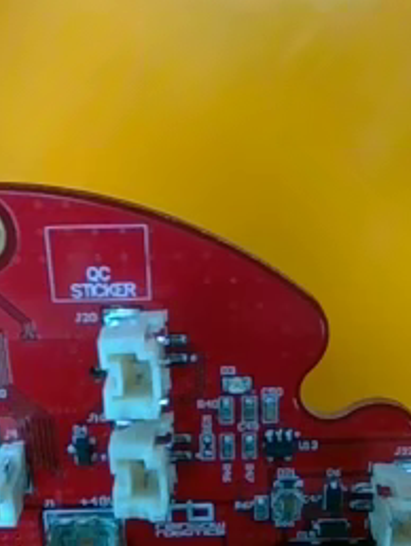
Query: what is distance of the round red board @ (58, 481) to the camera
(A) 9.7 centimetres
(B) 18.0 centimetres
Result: A
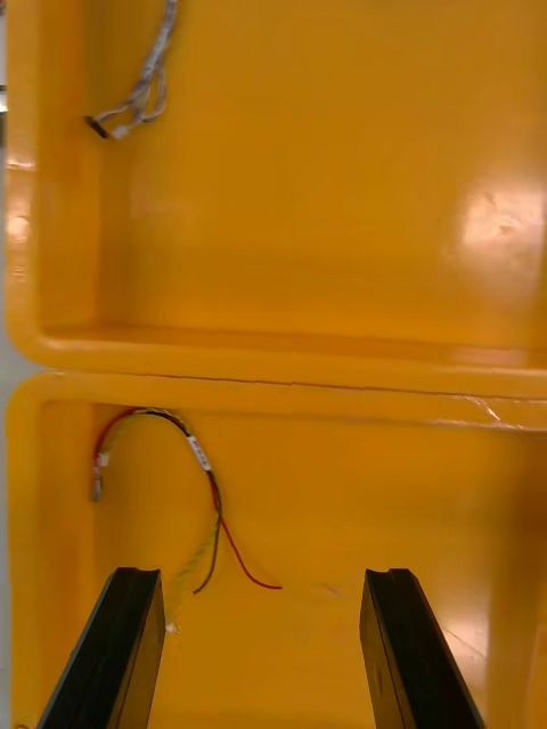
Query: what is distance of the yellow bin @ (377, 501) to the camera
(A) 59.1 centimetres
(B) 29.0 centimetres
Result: B
